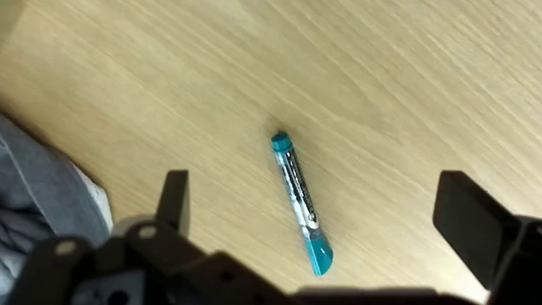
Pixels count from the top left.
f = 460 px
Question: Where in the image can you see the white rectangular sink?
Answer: This photo doesn't show any white rectangular sink.

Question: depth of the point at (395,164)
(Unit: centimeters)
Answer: 37.4cm

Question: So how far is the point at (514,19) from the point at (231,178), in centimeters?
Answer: 23.3cm

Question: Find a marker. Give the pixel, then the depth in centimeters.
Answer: (299,196), 37.6cm

